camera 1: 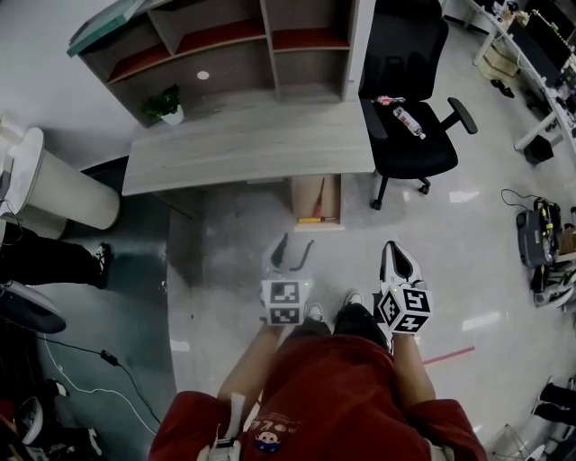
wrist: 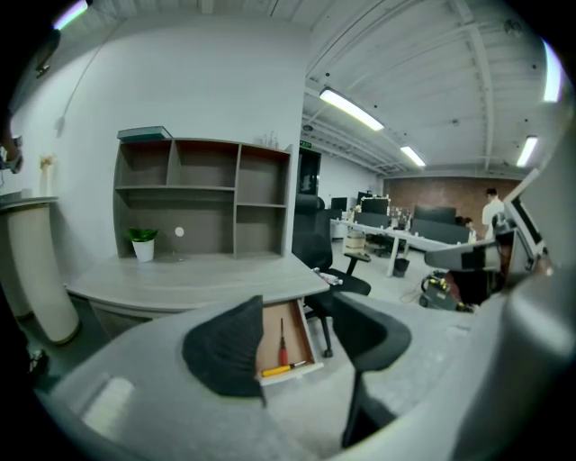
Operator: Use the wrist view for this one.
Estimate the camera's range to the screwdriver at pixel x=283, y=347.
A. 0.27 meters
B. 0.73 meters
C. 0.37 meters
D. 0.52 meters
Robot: C
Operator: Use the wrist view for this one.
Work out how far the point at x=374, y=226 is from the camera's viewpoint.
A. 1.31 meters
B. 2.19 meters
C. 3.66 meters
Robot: B
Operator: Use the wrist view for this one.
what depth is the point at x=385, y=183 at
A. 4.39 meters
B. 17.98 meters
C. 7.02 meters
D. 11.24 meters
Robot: A
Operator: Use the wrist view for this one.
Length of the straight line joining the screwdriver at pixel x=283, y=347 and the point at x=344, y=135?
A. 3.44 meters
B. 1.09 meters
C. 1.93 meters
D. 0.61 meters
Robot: A
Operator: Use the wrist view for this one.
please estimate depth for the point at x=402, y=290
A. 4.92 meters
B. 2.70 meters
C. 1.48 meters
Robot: C
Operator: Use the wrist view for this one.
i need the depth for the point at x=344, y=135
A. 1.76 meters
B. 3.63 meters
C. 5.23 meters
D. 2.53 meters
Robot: D
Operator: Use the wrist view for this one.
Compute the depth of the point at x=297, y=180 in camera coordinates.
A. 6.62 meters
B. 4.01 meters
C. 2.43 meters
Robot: B
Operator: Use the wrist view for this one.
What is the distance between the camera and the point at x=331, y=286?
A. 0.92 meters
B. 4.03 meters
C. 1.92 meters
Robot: A
